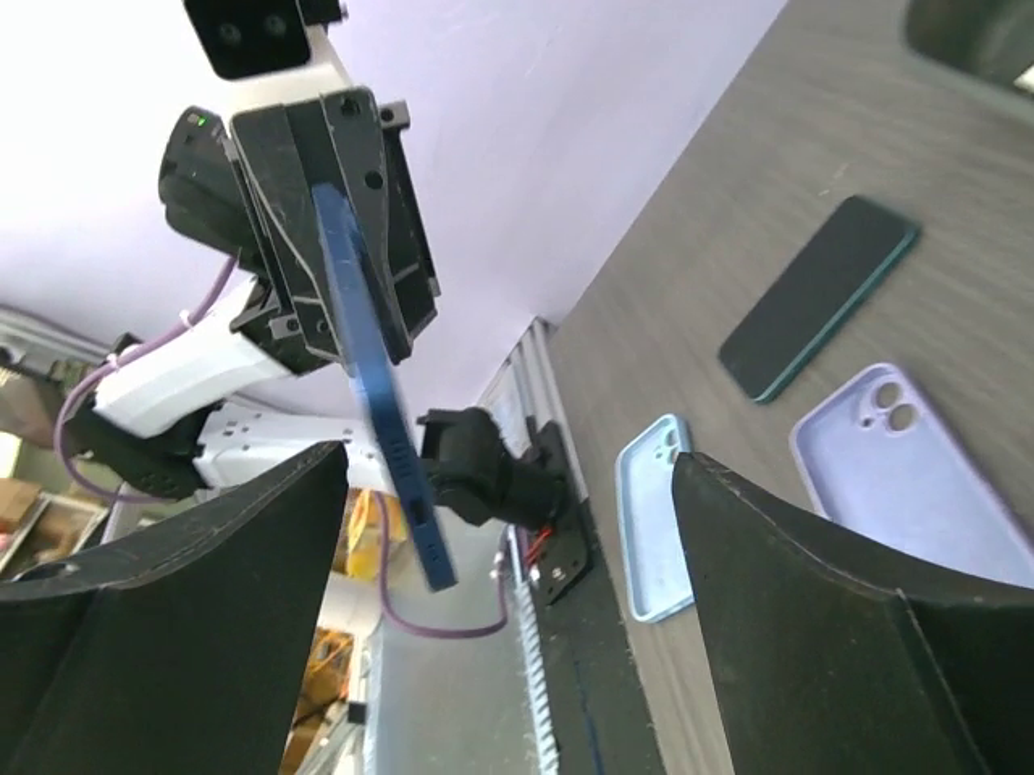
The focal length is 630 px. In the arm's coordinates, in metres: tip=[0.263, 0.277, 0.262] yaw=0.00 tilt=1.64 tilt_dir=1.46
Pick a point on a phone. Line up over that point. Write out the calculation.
Phone: at (375, 406)
Going straight down, the gripper lands: right of the picture
Error right in the picture ≈ 0.008 m (measured parallel to the ground, though from here the point appears left of the landing spot)
Error up in the picture ≈ -0.009 m
Picture right, in the arm's axes = (cos(yaw), sin(yaw)) = (cos(0.00), sin(0.00)) = (1.000, 0.000)
Picture up, in the arm's axes = (-sin(yaw), cos(yaw)) = (0.000, 1.000)
Move = error right × picture right + error up × picture up = 0.008 × (1.000, 0.000) + (-0.009) × (0.000, 1.000) = (0.008, -0.009) m
Goal = tip + move = (0.263, 0.277) + (0.008, -0.009) = (0.271, 0.268) m
Length of the move = √(0.008² + (-0.009)²) = 0.012 m
Lined up to begin with (within 0.02 m)? 0.012 < 0.02, so yes
